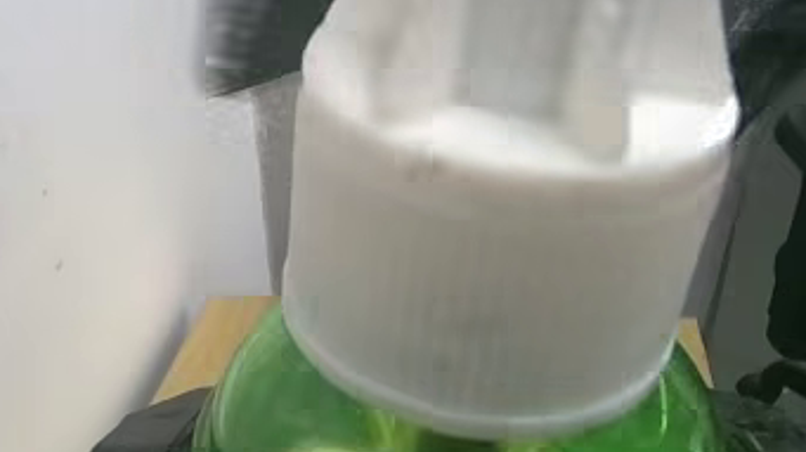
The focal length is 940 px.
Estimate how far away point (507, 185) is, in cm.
5.3
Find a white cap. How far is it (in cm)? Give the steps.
Pixel: (516, 102)
Edges: (306, 82), (733, 111)
Size in pixels = √((733 - 306)² + (111 - 82)²) = 428 px
Physical size ≈ 2.6 cm
Depth = focal length × physical size / size in pixels = 940 × 2.6 / 428 = 5.7 cm
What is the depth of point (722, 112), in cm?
5.7
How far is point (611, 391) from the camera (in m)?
0.061
